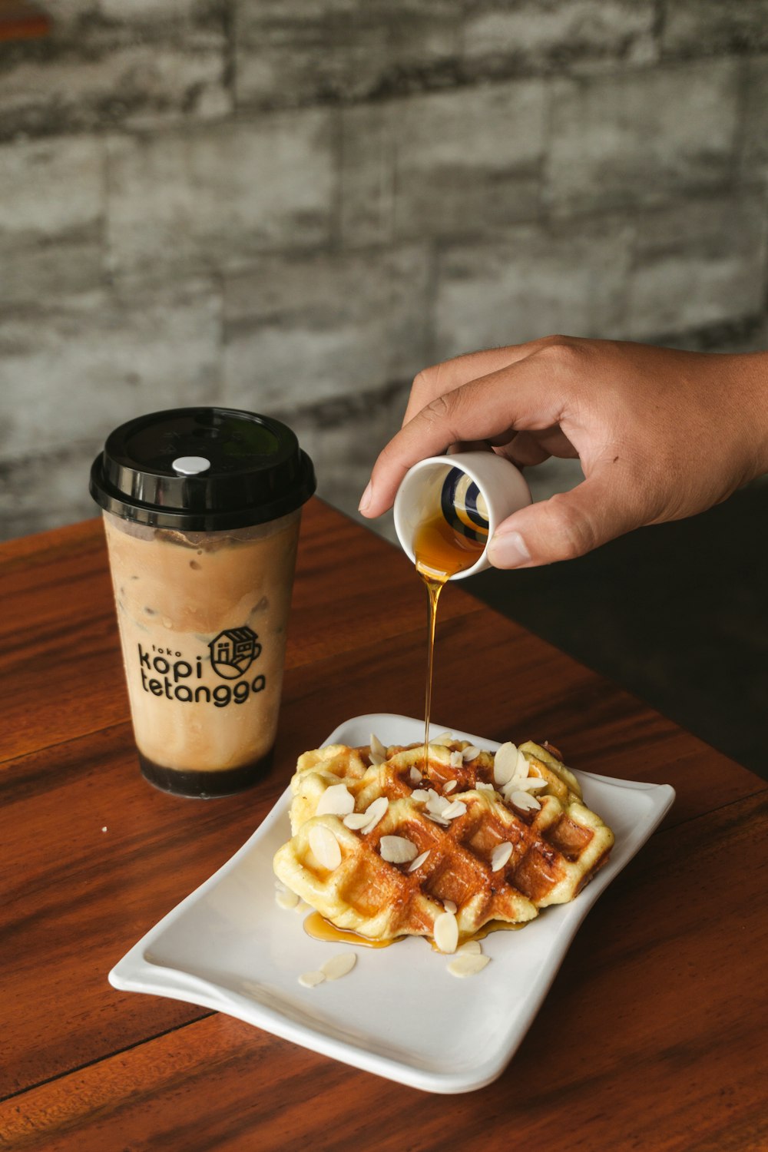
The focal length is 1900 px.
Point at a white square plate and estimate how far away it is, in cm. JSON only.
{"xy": [385, 981], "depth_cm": 73.6}
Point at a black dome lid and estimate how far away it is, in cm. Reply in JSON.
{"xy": [203, 470], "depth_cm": 78.4}
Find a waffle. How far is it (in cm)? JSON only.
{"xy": [445, 840], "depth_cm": 77.3}
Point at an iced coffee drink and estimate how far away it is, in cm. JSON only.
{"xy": [203, 589], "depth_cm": 80.0}
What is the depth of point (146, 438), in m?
0.814
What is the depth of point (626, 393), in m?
0.868
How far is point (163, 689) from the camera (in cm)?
83.0
